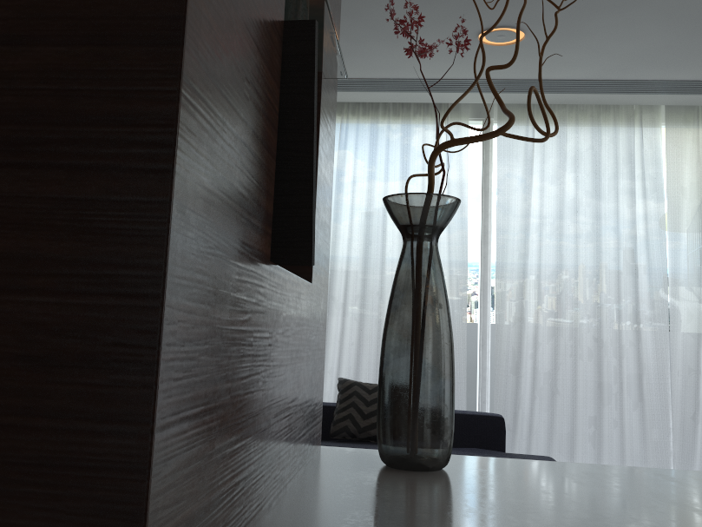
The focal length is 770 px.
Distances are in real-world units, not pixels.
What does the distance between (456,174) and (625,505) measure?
4.67 meters

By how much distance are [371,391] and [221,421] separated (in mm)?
4107

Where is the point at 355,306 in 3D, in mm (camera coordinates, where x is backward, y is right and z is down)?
(-5367, 28, 293)

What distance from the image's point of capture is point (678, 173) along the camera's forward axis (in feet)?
17.0

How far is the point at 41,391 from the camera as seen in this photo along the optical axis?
0.39 metres

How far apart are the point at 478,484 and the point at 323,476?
18cm

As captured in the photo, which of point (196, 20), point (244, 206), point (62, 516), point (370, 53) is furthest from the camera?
point (370, 53)

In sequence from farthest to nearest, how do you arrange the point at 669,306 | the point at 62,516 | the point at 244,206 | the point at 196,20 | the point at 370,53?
the point at 669,306 → the point at 370,53 → the point at 244,206 → the point at 196,20 → the point at 62,516

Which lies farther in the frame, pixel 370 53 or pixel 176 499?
pixel 370 53

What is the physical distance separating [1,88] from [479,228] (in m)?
5.14

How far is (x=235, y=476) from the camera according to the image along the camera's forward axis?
0.56m

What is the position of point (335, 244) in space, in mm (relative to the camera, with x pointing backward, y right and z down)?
(-5325, -110, -134)

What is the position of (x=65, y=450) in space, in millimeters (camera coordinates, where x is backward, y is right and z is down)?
(-383, -142, 93)

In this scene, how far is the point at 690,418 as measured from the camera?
5.03 m

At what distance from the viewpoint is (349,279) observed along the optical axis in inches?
211

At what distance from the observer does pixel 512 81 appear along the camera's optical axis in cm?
479

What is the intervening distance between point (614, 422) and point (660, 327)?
684 millimetres

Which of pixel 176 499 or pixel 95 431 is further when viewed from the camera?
pixel 176 499

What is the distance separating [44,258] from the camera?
393 mm

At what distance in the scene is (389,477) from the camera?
2.93 feet

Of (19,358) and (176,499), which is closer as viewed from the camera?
(19,358)

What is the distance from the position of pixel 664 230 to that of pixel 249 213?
5.07 metres

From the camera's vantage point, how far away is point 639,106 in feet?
17.1
